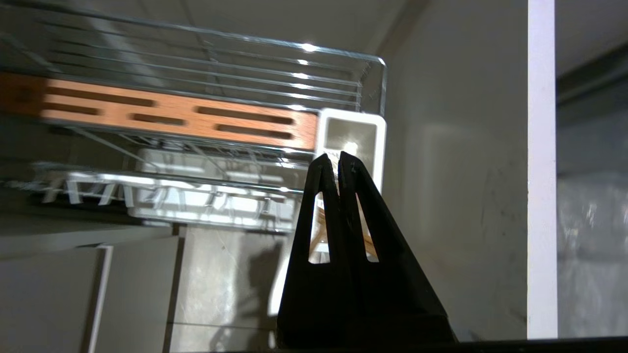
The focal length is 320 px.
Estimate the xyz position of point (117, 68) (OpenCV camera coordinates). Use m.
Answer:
(-0.302, -0.178, 0.497)

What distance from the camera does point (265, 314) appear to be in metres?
0.935

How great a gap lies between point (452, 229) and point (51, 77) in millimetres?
460

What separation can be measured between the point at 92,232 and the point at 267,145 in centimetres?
30.6

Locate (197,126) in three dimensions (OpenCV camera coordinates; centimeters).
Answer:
(-13.4, -6.5, 37.5)

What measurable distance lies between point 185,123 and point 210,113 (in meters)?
0.032

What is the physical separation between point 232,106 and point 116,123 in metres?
0.136

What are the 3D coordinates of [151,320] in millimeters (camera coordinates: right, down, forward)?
(-333, 291, 662)

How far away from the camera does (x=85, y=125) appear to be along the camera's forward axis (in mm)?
369

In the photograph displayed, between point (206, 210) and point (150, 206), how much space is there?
0.131 metres

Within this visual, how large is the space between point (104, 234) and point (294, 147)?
35.0 centimetres

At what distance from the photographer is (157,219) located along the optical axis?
0.766 m

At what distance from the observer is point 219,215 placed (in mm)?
756

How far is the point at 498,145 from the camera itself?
0.186 m

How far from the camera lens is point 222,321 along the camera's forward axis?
3.019ft

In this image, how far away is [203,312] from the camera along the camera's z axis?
0.913 meters

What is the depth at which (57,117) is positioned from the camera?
0.367 m

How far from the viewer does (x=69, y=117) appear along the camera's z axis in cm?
36.8
